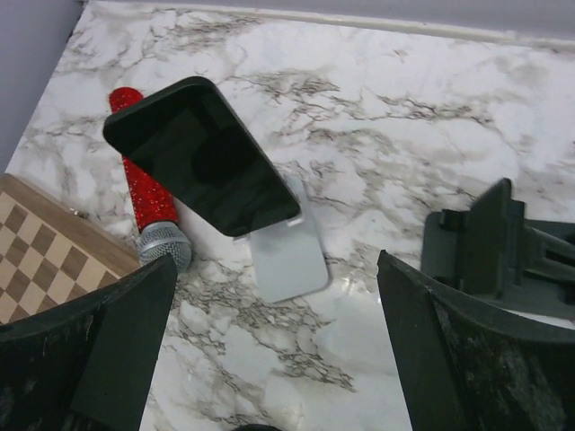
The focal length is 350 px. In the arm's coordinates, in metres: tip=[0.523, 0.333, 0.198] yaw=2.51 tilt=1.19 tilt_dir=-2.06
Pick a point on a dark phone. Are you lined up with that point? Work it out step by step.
Dark phone: at (182, 134)
Going straight down, the gripper lands at: (349, 295)
Offset right in the image ≈ -0.063 m
Offset up in the image ≈ 0.081 m
Image right, in the arm's axes = (cos(yaw), sin(yaw)) = (cos(2.51), sin(2.51)) = (-0.807, 0.590)
Image up, in the arm's axes = (-sin(yaw), cos(yaw)) = (-0.590, -0.807)
Move = offset right × image right + offset up × image up = -0.063 × (-0.807, 0.590) + 0.081 × (-0.590, -0.807) = (0.003, -0.103) m
New position = tip + move = (0.523, 0.333) + (0.003, -0.103) = (0.526, 0.230) m
Length of the move = √(0.003² + (-0.103)²) = 0.103 m
Lined up (within 0.02 m)? 0.103 ≥ 0.02, so no
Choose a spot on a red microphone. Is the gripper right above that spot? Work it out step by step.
Red microphone: at (163, 238)
Going straight down, the gripper lands at: (349, 295)
Offset right in the image ≈ -0.163 m
Offset up in the image ≈ 0.055 m
Image right, in the arm's axes = (cos(yaw), sin(yaw)) = (cos(2.51), sin(2.51)) = (-0.807, 0.590)
Image up, in the arm's axes = (-sin(yaw), cos(yaw)) = (-0.590, -0.807)
Move = offset right × image right + offset up × image up = -0.163 × (-0.807, 0.590) + 0.055 × (-0.590, -0.807) = (0.099, -0.141) m
New position = tip + move = (0.523, 0.333) + (0.099, -0.141) = (0.622, 0.192) m
Length of the move = √(0.099² + (-0.141)²) = 0.172 m
Lined up (within 0.02 m)? 0.172 ≥ 0.02, so no
